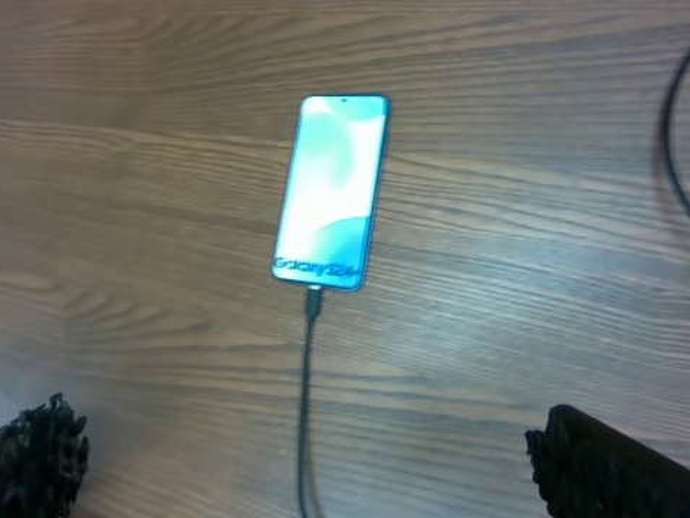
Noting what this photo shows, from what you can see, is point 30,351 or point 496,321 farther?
point 30,351

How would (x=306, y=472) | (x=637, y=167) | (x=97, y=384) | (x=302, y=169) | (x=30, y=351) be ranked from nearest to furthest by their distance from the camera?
(x=637, y=167), (x=306, y=472), (x=302, y=169), (x=97, y=384), (x=30, y=351)

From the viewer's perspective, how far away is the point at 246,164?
0.407 metres

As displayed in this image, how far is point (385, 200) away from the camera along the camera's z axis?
36.8cm

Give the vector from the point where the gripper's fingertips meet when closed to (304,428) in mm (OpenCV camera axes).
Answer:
(-26, 94, 260)

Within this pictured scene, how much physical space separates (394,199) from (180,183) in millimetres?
200

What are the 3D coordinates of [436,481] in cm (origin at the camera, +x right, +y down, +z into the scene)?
(6.3, 15.3, 32.5)

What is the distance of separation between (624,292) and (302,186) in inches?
9.53

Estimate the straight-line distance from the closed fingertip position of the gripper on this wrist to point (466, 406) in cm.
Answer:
25.9

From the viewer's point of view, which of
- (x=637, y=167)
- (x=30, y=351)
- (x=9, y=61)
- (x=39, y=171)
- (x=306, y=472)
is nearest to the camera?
(x=637, y=167)

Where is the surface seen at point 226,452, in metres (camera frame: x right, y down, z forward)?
(-0.095, 0.155, 0.368)

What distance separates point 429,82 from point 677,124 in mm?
172

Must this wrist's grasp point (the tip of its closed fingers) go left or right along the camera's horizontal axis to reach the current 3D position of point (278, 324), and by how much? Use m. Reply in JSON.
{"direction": "left", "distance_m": 0.049}

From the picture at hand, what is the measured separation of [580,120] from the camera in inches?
13.34

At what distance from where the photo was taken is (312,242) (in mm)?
370

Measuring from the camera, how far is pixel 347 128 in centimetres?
37.8

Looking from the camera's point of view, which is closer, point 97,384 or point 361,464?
point 361,464

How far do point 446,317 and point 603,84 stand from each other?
0.654 ft

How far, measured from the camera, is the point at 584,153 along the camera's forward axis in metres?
0.334

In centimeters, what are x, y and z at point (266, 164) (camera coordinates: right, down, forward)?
(-6.8, -8.2, 40.1)

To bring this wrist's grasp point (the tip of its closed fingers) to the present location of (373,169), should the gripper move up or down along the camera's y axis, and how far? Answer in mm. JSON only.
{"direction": "up", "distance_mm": 105}

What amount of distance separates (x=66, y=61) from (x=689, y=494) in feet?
1.989

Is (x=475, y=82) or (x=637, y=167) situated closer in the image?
(x=637, y=167)

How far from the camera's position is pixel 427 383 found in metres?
0.337

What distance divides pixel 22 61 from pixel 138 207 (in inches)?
10.39

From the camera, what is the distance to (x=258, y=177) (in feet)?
1.316

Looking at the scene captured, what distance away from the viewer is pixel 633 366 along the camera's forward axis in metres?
0.306
